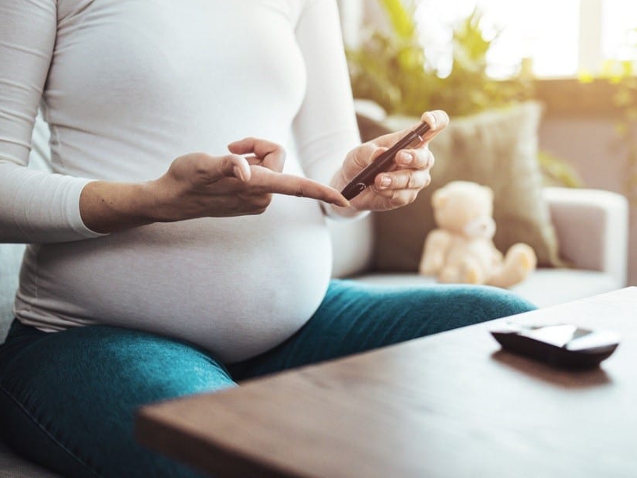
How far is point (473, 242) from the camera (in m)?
2.016
